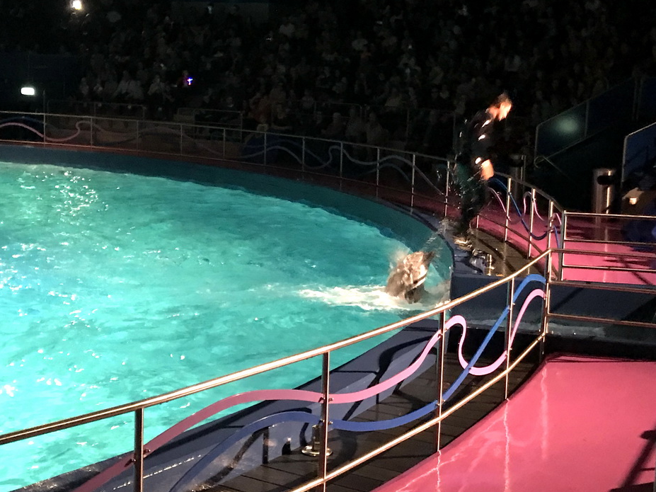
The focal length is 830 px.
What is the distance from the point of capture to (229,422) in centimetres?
456

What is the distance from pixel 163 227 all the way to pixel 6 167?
6.69 m

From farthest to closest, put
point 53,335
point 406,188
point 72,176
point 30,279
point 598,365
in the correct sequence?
point 72,176, point 406,188, point 30,279, point 53,335, point 598,365

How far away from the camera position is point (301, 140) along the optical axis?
16473 mm

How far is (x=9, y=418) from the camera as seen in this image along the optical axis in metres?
6.32

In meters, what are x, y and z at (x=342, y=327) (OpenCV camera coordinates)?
(0.15, 0.81, 8.29)

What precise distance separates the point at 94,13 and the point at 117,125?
6723mm

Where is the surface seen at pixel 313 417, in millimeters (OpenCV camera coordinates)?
(-70, 812, 3955)

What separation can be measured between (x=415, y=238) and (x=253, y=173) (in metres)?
5.02

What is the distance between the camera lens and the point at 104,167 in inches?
688

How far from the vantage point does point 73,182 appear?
16219 millimetres

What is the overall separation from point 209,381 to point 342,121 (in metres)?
13.7

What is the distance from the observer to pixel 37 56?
2254 centimetres

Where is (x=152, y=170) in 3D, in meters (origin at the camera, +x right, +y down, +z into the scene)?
(-3.58, -1.54, 16.99)

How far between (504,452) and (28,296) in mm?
6137

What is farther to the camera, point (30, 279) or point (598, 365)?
point (30, 279)

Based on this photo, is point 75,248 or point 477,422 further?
point 75,248

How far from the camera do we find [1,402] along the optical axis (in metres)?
6.55

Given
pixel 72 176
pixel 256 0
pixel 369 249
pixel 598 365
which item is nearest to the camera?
pixel 598 365

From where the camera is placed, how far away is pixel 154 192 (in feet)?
50.8

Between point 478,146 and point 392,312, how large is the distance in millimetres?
1913

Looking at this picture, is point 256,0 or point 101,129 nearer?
point 101,129

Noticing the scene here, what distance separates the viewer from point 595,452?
4794 millimetres
